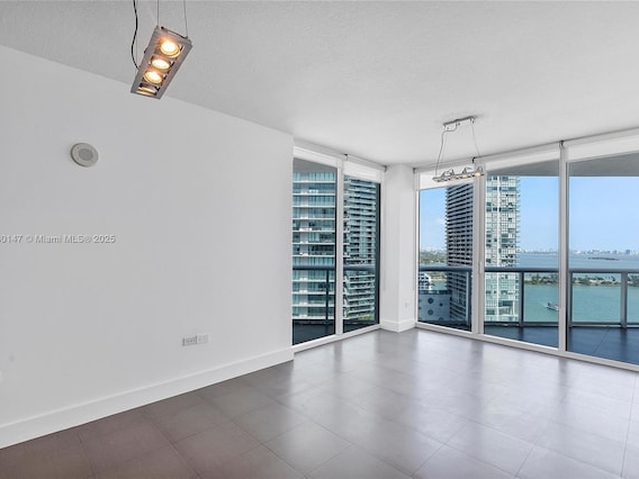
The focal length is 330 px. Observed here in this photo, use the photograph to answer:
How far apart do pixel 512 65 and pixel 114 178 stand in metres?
3.06

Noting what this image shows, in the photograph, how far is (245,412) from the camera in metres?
2.69

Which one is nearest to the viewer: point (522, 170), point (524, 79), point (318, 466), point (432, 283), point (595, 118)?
point (318, 466)

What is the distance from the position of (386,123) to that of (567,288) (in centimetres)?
301

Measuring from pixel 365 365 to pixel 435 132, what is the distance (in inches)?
107

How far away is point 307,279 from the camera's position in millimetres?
4813

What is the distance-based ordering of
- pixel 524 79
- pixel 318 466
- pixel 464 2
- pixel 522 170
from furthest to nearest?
pixel 522 170, pixel 524 79, pixel 318 466, pixel 464 2

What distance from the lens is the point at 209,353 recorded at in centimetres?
324

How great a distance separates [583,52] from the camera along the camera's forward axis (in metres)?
2.08

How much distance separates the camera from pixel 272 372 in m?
3.51

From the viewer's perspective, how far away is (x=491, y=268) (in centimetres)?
476

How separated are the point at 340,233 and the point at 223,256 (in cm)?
185

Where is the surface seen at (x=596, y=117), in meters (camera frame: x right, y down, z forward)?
(2.71, -1.19, 3.16)

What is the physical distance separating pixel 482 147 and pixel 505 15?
108 inches

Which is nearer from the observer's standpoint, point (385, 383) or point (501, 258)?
point (385, 383)

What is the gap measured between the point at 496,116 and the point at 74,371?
4154 mm

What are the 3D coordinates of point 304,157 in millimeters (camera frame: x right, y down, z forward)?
(-189, -1051, 4314)

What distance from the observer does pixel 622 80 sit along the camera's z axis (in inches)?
95.7

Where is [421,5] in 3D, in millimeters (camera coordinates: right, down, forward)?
(534, -1226, 1727)

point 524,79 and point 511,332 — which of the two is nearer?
point 524,79

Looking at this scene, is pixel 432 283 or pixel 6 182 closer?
pixel 6 182

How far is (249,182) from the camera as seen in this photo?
354 centimetres

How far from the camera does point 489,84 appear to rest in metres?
2.55
